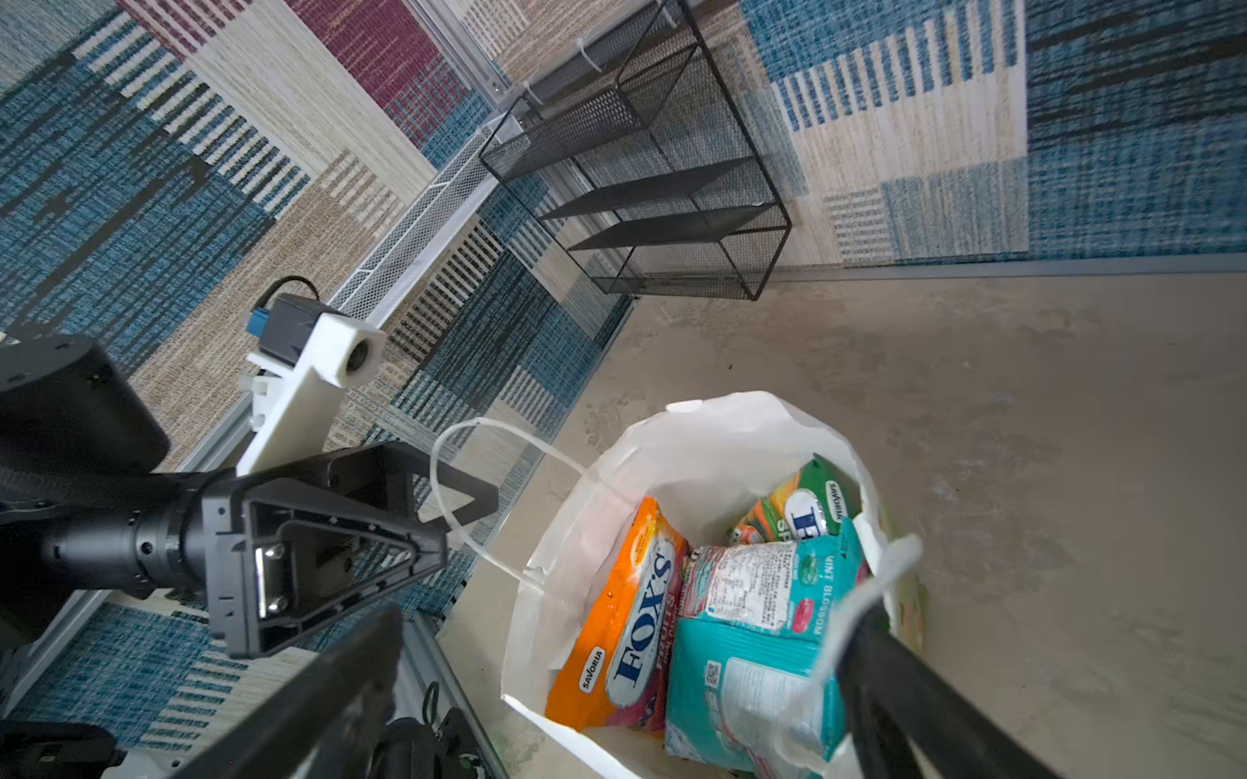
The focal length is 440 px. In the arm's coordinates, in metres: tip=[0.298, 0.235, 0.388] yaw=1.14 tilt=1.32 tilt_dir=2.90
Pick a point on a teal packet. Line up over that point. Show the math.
Teal packet: at (760, 596)
Going straight down, the gripper lands: below the image
Offset right in the image ≈ -0.025 m
Offset up in the image ≈ 0.070 m
Image right, in the arm's axes = (cos(yaw), sin(yaw)) = (cos(1.14), sin(1.14)) = (0.418, 0.909)
Image up, in the arm's axes = (-sin(yaw), cos(yaw)) = (-0.909, 0.418)
Move = offset right × image right + offset up × image up = -0.025 × (0.418, 0.909) + 0.070 × (-0.909, 0.418) = (-0.074, 0.007) m
Target = tip + move = (0.298, 0.235) + (-0.074, 0.007) = (0.224, 0.242) m
Distance to move = √((-0.074)² + 0.007²) = 0.074 m
Lined up before moving (within 0.02 m)? 0.074 ≥ 0.02, so no
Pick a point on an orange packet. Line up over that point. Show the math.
Orange packet: at (612, 677)
Going straight down, the gripper lands: below the image
Offset right in the image ≈ -0.119 m
Offset up in the image ≈ 0.041 m
Image right, in the arm's axes = (cos(yaw), sin(yaw)) = (cos(1.14), sin(1.14)) = (0.418, 0.909)
Image up, in the arm's axes = (-sin(yaw), cos(yaw)) = (-0.909, 0.418)
Move = offset right × image right + offset up × image up = -0.119 × (0.418, 0.909) + 0.041 × (-0.909, 0.418) = (-0.087, -0.091) m
Target = tip + move = (0.298, 0.235) + (-0.087, -0.091) = (0.211, 0.144) m
Distance to move = √((-0.087)² + (-0.091)²) = 0.126 m
Lined up before moving (within 0.02 m)? 0.126 ≥ 0.02, so no
